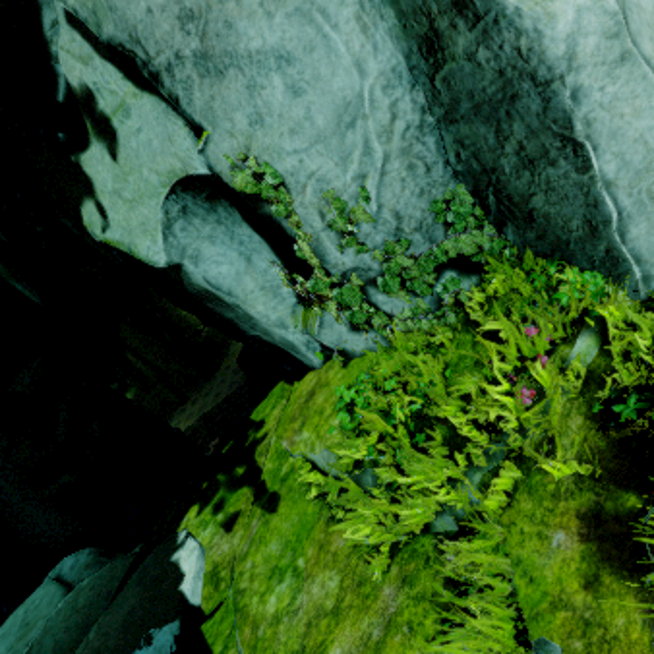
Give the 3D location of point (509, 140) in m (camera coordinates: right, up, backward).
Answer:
(1.11, 1.17, -3.91)

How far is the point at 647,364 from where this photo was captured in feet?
12.7

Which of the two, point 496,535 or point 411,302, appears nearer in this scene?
point 496,535

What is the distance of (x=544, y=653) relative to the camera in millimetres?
3271

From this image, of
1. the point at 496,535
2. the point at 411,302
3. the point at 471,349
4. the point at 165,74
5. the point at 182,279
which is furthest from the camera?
the point at 182,279

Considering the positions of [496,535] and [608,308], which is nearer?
[496,535]

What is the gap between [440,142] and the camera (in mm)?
4378

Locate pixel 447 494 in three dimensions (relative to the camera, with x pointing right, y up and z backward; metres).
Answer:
(0.81, -1.15, -4.49)

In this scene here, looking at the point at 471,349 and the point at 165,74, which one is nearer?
the point at 165,74

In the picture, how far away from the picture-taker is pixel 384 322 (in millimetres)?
5300

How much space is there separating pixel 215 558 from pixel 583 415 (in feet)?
18.0

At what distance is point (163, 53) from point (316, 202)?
5.01 ft

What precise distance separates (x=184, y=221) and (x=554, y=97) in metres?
3.36

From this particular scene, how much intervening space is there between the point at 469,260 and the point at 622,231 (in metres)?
1.38

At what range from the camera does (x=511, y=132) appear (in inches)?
151

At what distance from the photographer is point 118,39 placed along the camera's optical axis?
4.26 meters

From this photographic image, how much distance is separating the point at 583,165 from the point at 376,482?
2735 mm

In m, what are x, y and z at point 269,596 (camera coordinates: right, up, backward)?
(-0.58, -2.56, -6.03)

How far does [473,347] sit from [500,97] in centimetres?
185

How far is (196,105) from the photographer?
14.6 ft

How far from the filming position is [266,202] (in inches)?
189

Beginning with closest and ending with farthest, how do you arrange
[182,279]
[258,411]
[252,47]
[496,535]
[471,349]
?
[496,535] → [252,47] → [471,349] → [182,279] → [258,411]

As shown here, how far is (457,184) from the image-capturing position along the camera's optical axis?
4.65 metres
